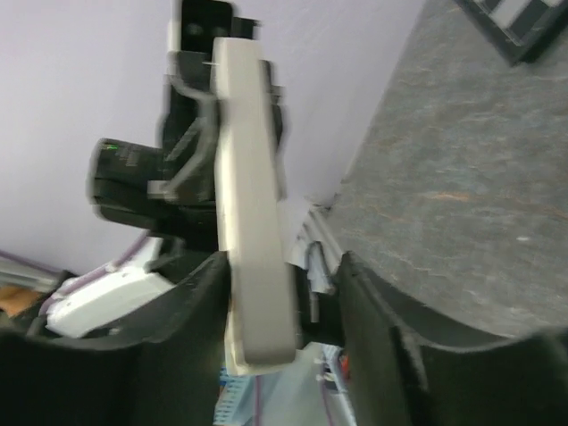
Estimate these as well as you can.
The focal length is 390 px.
**distance from camera to the spot at pixel (189,154)?**
Approx. 215 mm

**What is the distance between the camera and the spot at pixel (558,296)?**
Approx. 274 mm

**how far is the spot at pixel (515,319) from the spot at pixel (558,296) in real life**
Approx. 39 mm

**Is the spot at pixel (121,306) farther from the camera than the spot at pixel (530,35), or is it the other way around?**
The spot at pixel (121,306)

